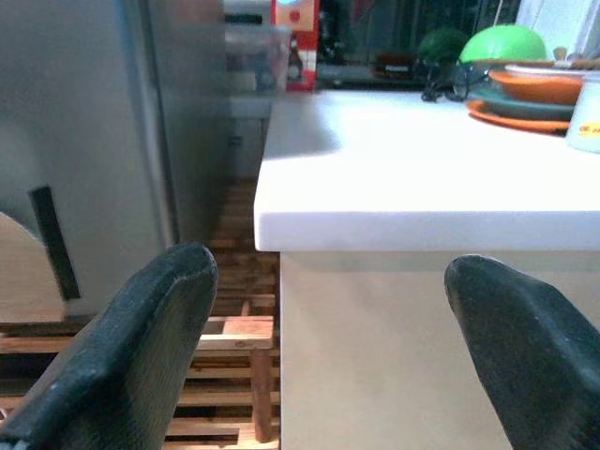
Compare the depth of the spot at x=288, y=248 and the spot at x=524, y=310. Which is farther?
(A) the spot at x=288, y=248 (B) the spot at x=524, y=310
(A) the spot at x=288, y=248
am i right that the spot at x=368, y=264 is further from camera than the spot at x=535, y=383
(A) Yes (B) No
(A) Yes
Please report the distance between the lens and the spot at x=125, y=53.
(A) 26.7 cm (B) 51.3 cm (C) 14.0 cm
(A) 26.7 cm
